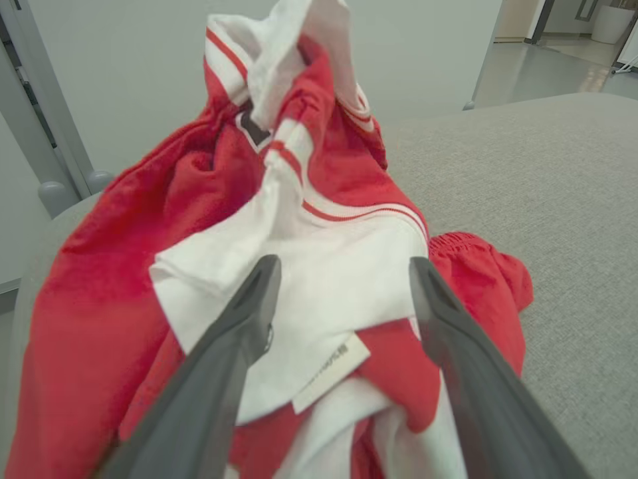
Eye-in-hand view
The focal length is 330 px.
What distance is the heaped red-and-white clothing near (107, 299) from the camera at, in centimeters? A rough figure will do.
From the viewpoint of this photo, the heaped red-and-white clothing near (107, 299) is 13 cm away.
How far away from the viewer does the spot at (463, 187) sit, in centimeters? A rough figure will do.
The spot at (463, 187) has a depth from the camera of 30 cm.
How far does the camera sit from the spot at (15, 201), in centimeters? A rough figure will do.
The spot at (15, 201) appears at a camera distance of 53 cm.
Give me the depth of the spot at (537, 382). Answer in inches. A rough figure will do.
The distance from the camera to the spot at (537, 382) is 6 in.
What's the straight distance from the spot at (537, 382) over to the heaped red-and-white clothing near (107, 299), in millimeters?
The real-world distance between the spot at (537, 382) and the heaped red-and-white clothing near (107, 299) is approximately 203 mm.
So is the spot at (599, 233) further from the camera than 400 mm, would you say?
no
